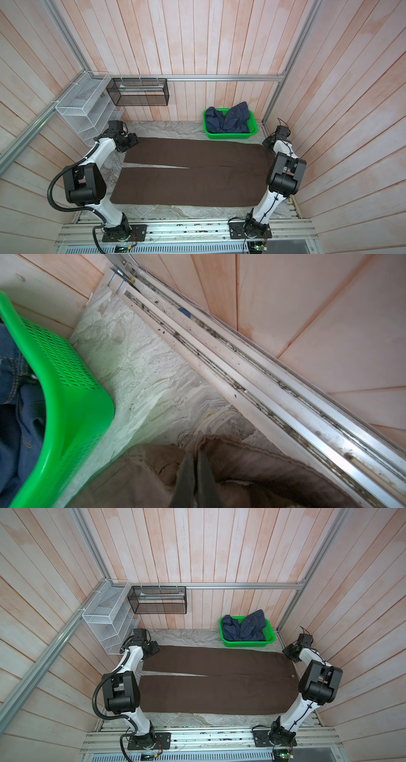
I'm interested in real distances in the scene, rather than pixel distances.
measured distance the spot at pixel (347, 274) to the spot at pixel (262, 397) - 5.1 inches
distance from the spot at pixel (347, 269) to the spot at pixel (92, 324) - 12.5 inches
nearer of the spot at pixel (92, 324) and the spot at pixel (347, 487) - The spot at pixel (347, 487)
direct distance the spot at pixel (347, 487)–the spot at pixel (148, 295) - 14.8 inches
